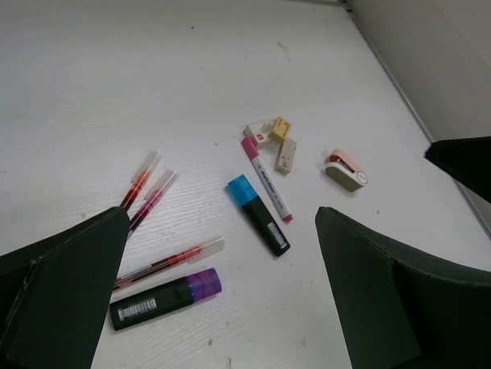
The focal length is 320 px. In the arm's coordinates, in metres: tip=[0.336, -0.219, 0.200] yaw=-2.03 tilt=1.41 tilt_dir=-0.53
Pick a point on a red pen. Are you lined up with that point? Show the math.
Red pen: at (163, 184)
Going straight down, the gripper lands at: (146, 285)
Gap right in the image ≈ 0.006 m
Gap up in the image ≈ 0.108 m
Image right, in the arm's axes = (cos(yaw), sin(yaw)) = (cos(-2.03), sin(-2.03)) = (-0.443, -0.896)
Image up, in the arm's axes = (-sin(yaw), cos(yaw)) = (0.896, -0.443)
Move = gap right × image right + gap up × image up = 0.006 × (-0.443, -0.896) + 0.108 × (0.896, -0.443) = (0.094, -0.053) m
Goal = tip + move = (0.336, -0.219) + (0.094, -0.053) = (0.430, -0.272) m
Distance to move = √(0.094² + (-0.053)²) = 0.108 m
Lined up (within 0.02 m)? 0.108 ≥ 0.02, so no
